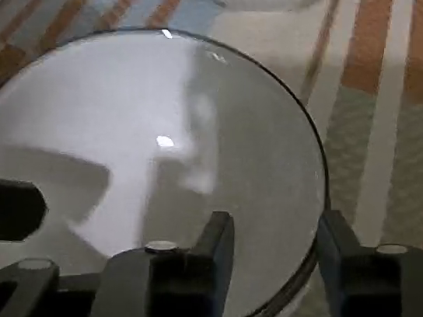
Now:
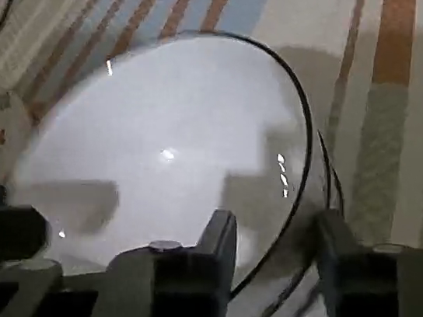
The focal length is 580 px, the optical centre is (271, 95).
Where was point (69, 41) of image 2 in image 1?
out of view
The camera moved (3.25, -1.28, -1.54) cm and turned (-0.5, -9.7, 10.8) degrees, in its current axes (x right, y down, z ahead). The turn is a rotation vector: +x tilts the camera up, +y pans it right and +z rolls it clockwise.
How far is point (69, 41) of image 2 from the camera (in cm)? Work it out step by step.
Same point in image 1: out of view, so can't triangulate
Depth by eye ≈ 45.3 cm
